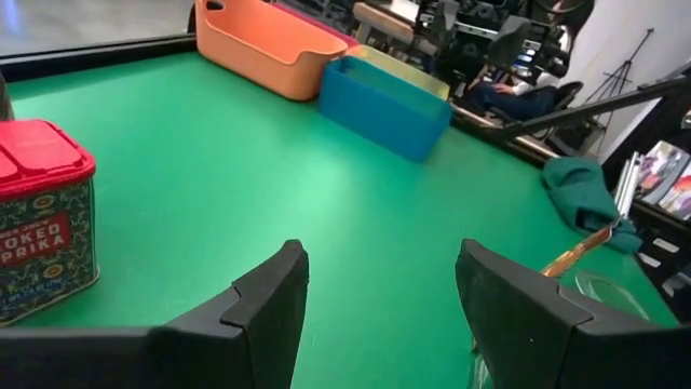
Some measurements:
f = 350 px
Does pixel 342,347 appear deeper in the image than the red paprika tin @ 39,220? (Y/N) Y.
